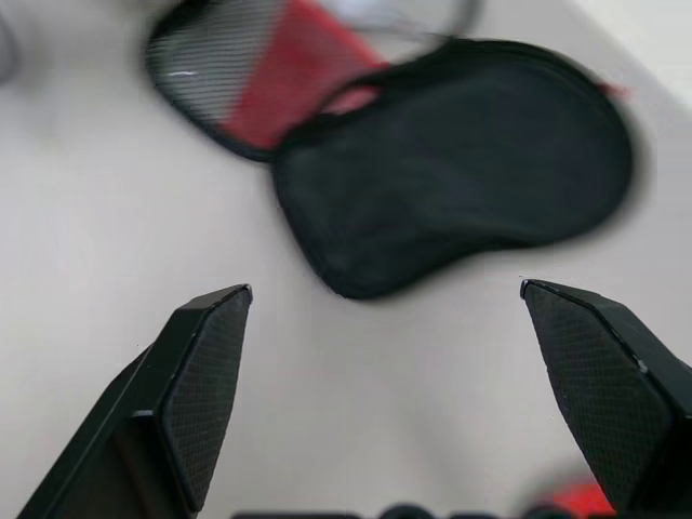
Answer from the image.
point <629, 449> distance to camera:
2.6 in
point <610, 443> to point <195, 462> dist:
2.7 in
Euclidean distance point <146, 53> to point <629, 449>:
11.9 in
